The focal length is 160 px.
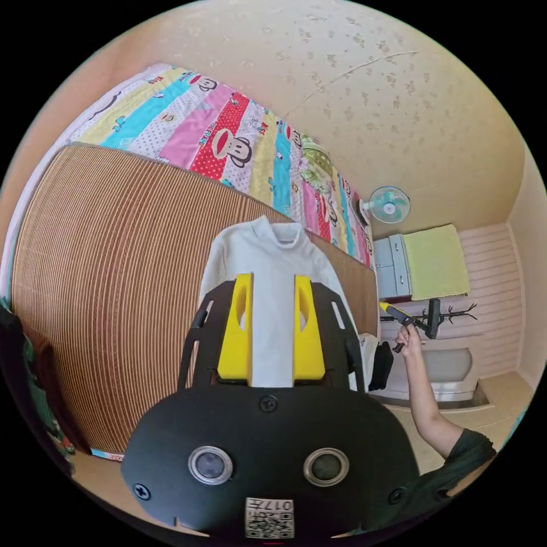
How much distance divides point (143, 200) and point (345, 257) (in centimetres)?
114.2

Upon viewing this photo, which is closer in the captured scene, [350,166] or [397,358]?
[350,166]

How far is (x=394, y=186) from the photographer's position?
4.244ft

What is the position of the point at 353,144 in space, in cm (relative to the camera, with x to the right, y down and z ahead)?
(65.7, -112.1, 96.8)

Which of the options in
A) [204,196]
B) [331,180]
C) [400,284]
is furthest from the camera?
[400,284]

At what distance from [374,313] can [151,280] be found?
1.632 meters

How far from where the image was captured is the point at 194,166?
17.89 inches

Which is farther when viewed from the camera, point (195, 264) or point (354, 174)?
point (354, 174)

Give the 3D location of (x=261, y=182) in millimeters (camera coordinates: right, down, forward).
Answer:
(-63, -435, 655)

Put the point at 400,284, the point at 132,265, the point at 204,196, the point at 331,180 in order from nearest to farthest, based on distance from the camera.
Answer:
the point at 132,265 < the point at 204,196 < the point at 331,180 < the point at 400,284

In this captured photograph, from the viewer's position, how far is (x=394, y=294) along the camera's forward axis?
81.75 inches

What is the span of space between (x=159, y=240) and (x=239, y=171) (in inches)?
17.24

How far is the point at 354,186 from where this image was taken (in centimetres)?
145.3

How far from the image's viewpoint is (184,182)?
0.433 metres

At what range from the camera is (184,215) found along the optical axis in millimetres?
433

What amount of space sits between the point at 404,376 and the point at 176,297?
11.598 feet

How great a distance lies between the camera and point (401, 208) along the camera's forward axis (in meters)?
1.169

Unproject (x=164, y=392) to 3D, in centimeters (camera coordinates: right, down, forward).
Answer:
(-31.3, 32.3, 31.9)

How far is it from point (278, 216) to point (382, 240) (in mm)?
2444

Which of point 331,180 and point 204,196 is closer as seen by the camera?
point 204,196

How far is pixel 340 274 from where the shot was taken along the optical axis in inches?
38.73

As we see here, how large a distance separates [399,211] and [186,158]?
1.719 m

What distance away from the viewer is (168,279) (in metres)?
0.389
